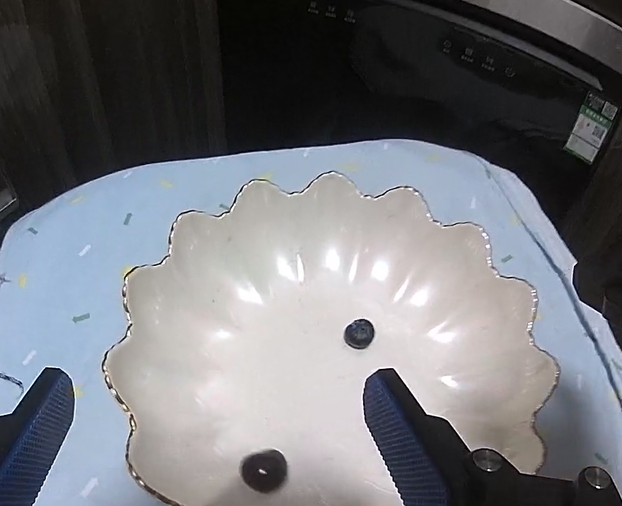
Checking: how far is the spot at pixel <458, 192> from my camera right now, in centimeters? 43.1
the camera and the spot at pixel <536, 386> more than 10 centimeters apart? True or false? True.
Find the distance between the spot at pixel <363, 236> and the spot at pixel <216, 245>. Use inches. 4.6
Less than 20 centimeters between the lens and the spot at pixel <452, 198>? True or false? False.
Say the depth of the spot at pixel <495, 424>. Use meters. 0.251
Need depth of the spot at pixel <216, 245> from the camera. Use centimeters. 30.6
